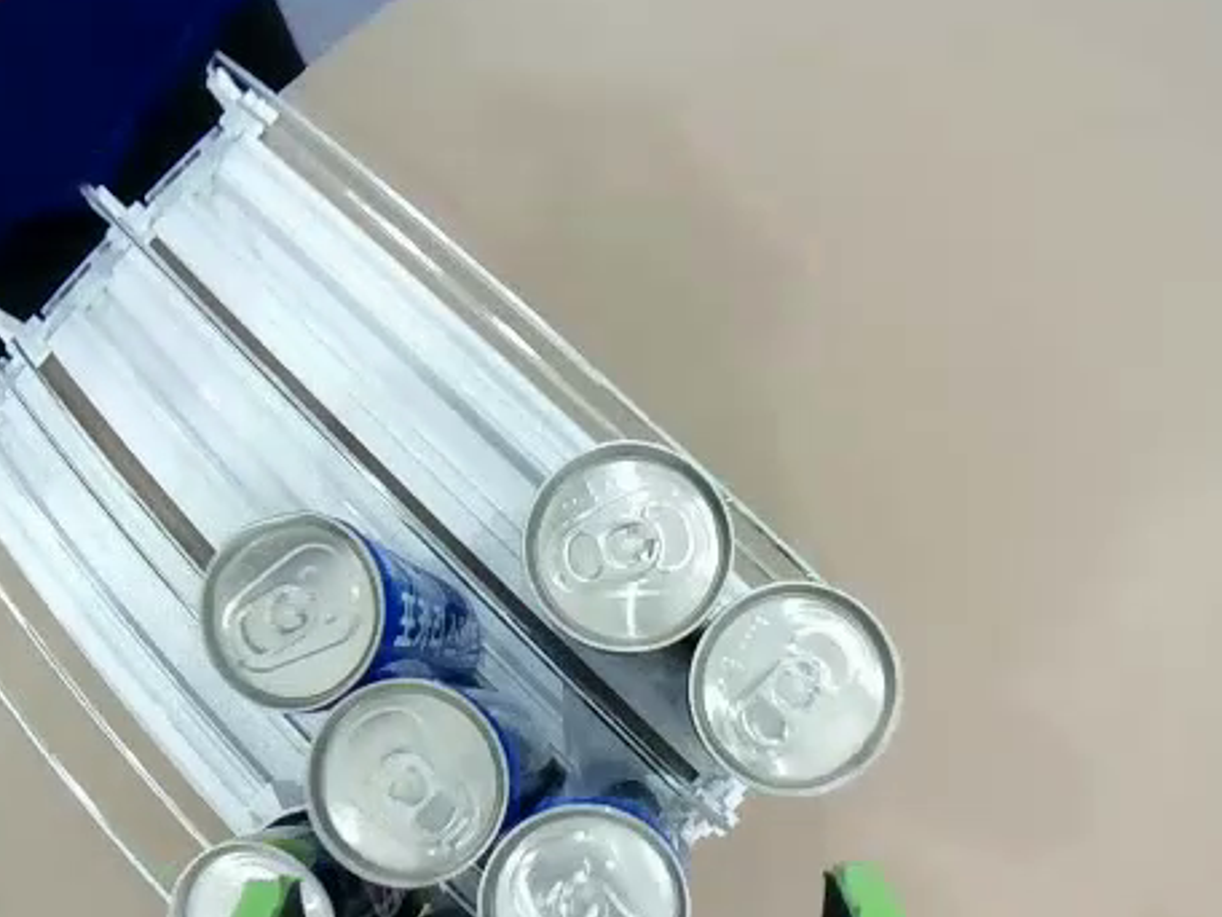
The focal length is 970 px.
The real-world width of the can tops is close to 5.2 centimeters.
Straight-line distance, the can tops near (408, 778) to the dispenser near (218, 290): 26.8 centimeters.
